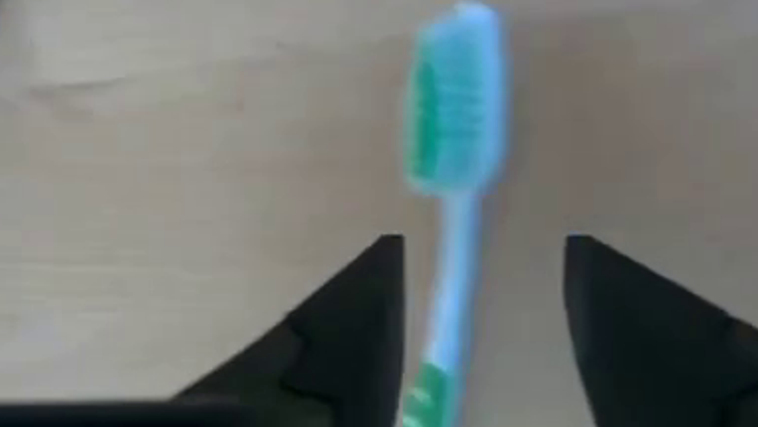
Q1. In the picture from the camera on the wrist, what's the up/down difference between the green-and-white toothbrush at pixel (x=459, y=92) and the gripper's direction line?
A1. up 1.0 inches

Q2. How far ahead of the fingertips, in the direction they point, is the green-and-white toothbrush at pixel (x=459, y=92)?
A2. 0.6 inches

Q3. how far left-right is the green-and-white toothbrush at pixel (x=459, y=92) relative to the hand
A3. left 0.2 inches

